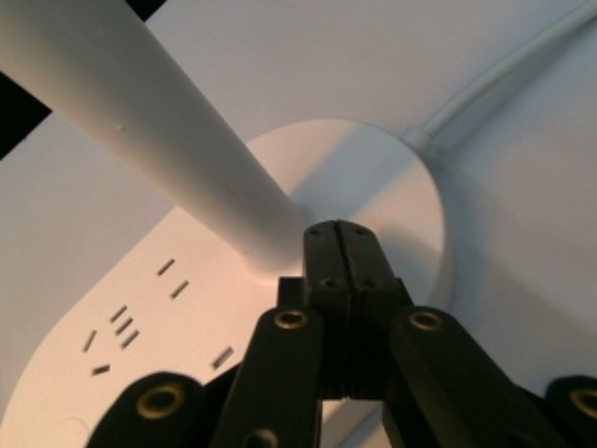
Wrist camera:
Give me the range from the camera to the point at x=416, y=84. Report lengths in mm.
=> Approximately 181mm.
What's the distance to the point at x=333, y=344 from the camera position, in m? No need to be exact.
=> I'd estimate 0.08m.
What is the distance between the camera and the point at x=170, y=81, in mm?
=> 73mm, roughly.
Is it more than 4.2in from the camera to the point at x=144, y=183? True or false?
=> True.
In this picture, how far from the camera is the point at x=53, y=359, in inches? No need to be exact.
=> Looks like 6in.
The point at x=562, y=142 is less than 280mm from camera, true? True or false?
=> True.
